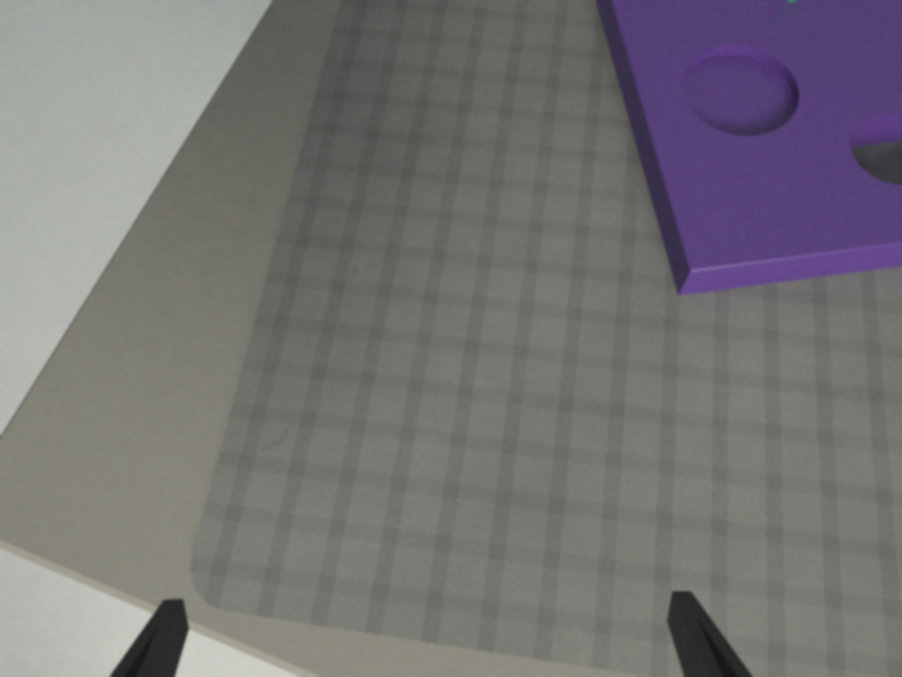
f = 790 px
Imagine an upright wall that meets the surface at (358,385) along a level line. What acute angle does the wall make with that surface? approx. 90°
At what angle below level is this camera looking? approx. 66°
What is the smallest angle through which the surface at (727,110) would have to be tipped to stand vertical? approx. 90°
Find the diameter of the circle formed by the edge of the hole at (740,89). approx. 0.04 m
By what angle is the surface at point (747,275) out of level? approx. 90°
